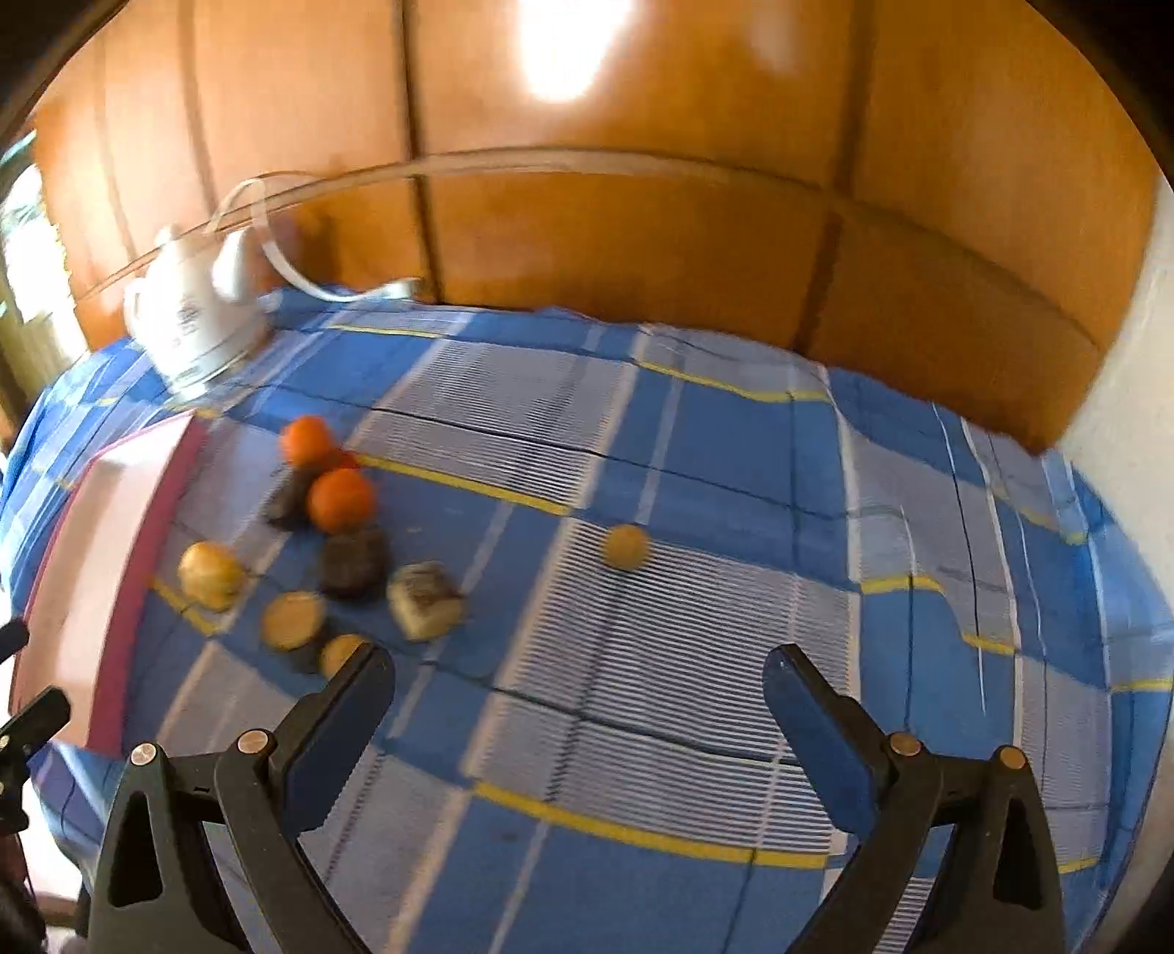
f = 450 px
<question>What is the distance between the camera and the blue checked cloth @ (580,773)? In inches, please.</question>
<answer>6.7</answer>
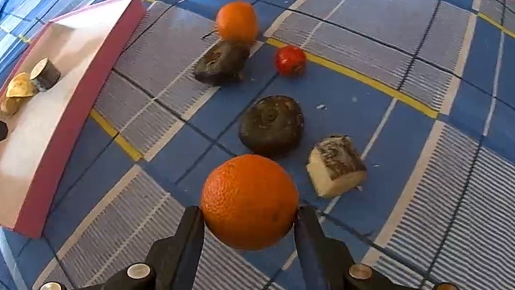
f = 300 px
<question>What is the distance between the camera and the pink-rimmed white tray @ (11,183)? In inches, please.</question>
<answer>9.5</answer>
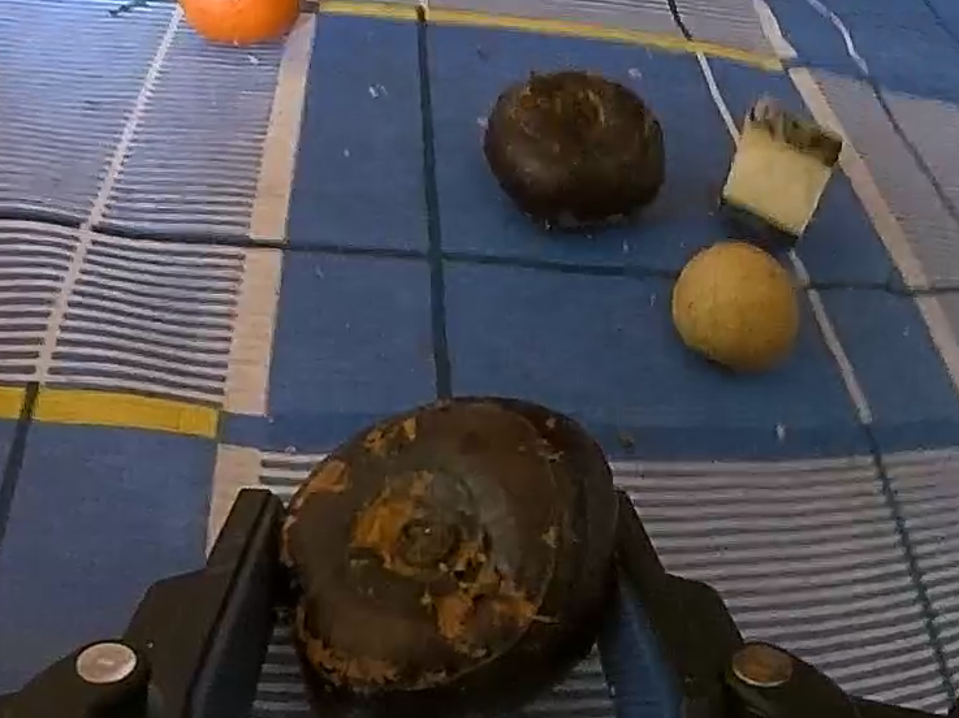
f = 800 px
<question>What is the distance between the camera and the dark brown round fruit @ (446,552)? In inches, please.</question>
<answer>3.8</answer>
